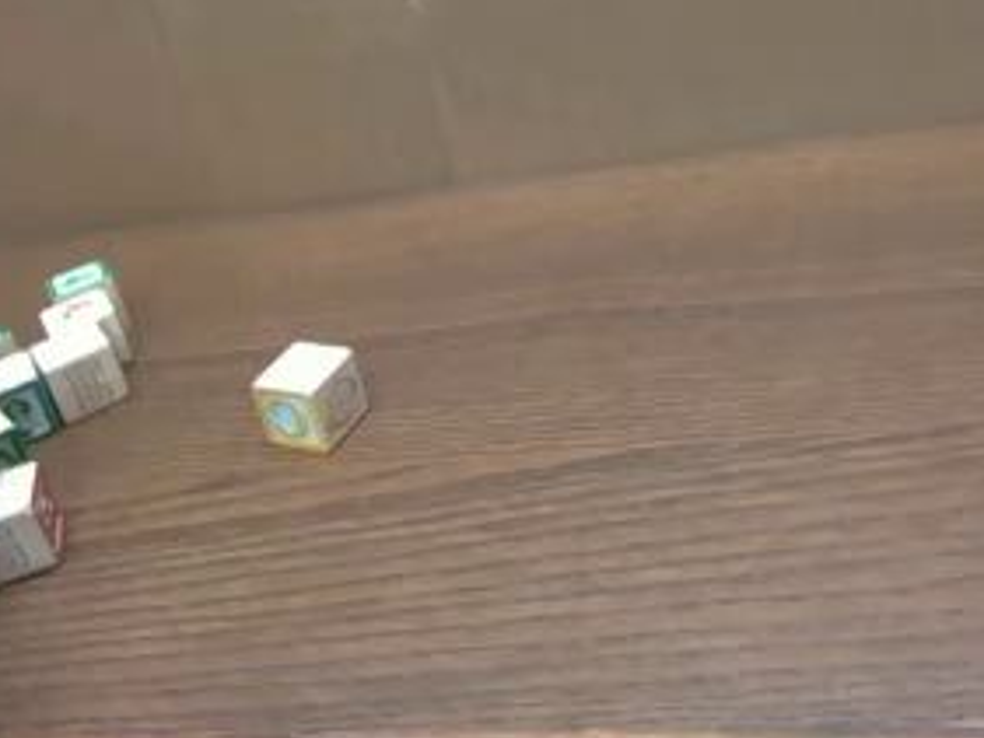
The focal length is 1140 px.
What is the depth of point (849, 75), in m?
0.593
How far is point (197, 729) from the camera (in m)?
0.331
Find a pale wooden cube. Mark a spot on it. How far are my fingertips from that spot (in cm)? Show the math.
Where the fingertips would meet: pixel (502, 639), depth ≈ 9.5 cm
Pale wooden cube: pixel (309, 389), depth ≈ 43.3 cm
Forward = object depth - fingertip depth = 43.3 - 9.5 = 33.8 cm
Right of the fingertips ≈ -7.4 cm
Down from the fingertips ≈ 2.9 cm
Distance = sqrt(forward^2 + right^2 + down^2) = sqrt(33.8^2 + (-7.4)^2 + 2.9^2) = 34.7 cm
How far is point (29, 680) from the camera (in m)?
0.364
